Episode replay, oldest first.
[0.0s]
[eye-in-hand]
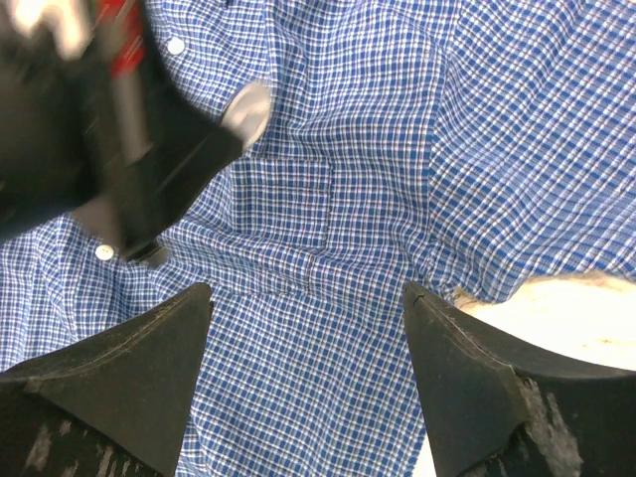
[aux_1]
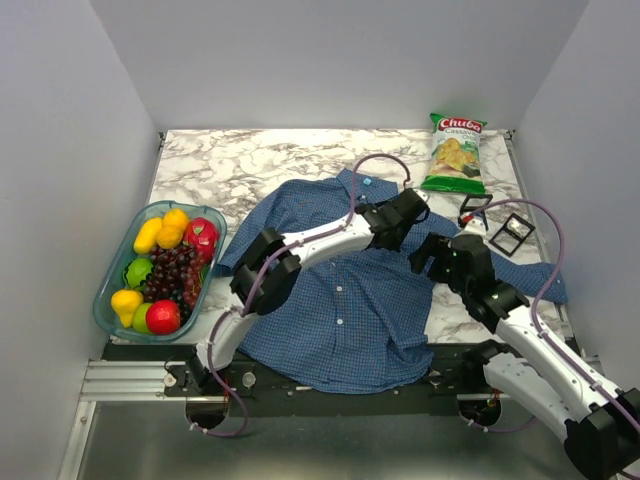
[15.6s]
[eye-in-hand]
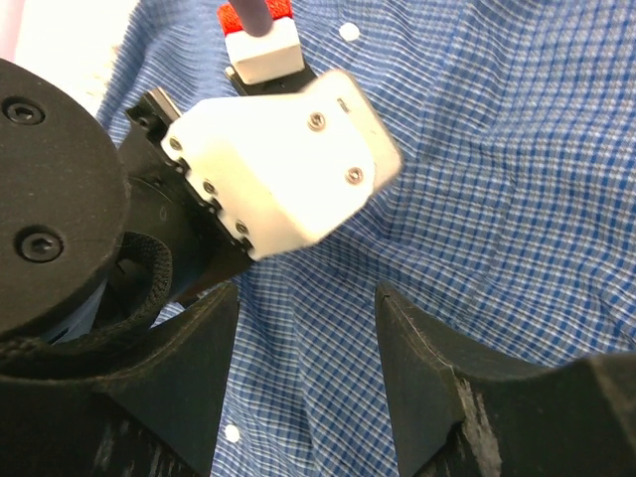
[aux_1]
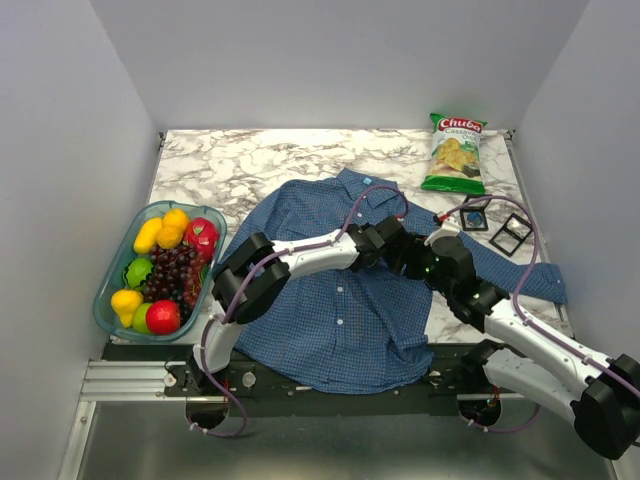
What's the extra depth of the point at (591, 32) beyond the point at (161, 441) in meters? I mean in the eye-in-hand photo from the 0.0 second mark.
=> 0.105 m
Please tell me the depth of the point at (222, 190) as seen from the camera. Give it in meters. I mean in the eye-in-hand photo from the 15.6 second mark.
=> 0.139 m
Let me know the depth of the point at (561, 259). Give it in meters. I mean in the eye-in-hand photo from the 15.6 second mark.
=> 0.197 m
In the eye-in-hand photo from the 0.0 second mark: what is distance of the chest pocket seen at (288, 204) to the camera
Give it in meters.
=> 0.261 m
